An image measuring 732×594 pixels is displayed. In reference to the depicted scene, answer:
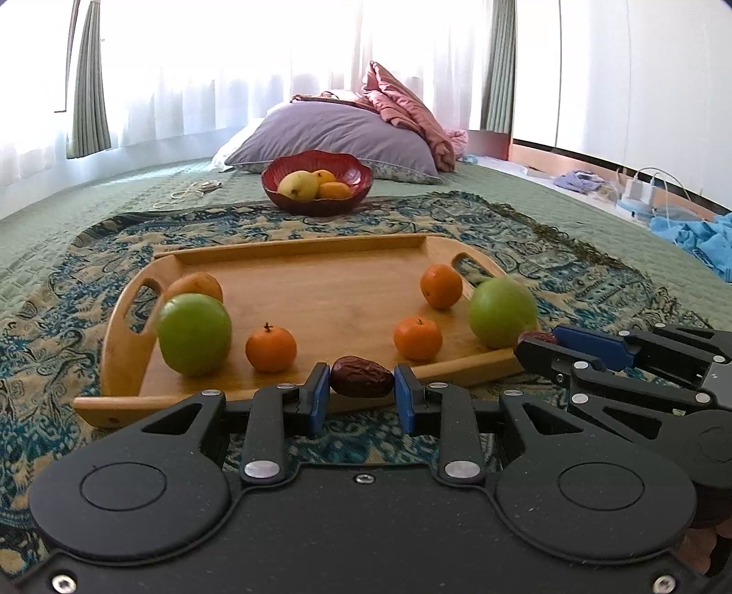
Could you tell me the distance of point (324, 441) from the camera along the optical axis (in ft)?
0.620

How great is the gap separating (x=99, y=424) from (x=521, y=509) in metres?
0.238

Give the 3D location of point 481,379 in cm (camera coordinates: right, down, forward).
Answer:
(8.4, 6.6, 22.8)

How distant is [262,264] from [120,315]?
0.180 metres

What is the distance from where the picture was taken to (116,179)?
1.167 meters

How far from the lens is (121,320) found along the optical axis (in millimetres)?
224

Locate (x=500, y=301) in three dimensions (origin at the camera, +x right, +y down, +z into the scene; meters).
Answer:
(0.099, 0.010, 0.234)

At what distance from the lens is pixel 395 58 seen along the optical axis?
1.470 metres

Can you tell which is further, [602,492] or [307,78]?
[307,78]

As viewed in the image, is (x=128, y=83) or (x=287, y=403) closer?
(x=287, y=403)

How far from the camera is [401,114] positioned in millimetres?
1033

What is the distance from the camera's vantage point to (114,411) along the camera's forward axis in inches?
6.29

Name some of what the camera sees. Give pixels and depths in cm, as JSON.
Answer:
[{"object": "red bowl", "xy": [352, 172], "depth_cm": 67.4}, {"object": "wooden tray", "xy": [320, 247], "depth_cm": 40.9}]

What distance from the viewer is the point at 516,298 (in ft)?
0.771

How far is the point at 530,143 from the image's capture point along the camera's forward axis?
147.4cm

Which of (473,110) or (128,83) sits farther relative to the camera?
(473,110)

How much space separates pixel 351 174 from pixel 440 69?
4.339 feet

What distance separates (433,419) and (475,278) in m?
0.305
